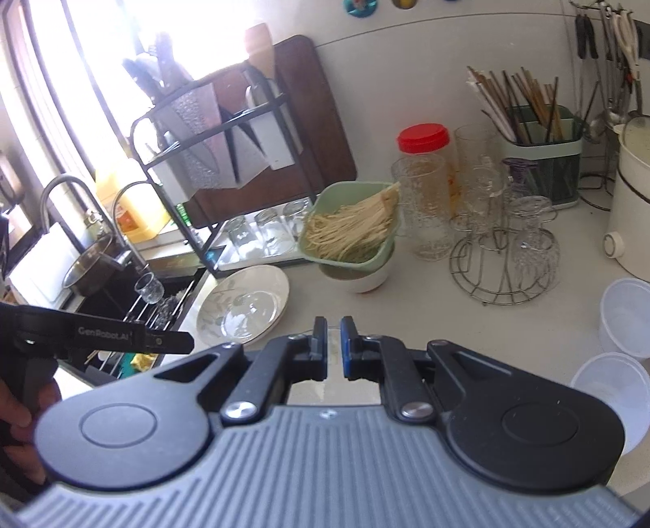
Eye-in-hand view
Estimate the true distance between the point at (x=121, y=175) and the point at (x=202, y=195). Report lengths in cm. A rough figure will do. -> It comes to 40cm.
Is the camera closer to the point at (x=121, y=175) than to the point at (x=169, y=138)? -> no
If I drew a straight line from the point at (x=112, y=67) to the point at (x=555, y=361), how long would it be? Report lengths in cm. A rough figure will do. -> 122cm or so.
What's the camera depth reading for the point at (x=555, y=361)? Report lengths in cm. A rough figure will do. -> The camera is 26cm from the point at (x=555, y=361).
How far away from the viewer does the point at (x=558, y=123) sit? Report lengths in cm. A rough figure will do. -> Depth: 34cm.
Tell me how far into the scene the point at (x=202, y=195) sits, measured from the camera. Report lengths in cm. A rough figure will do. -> Estimated at 60cm.
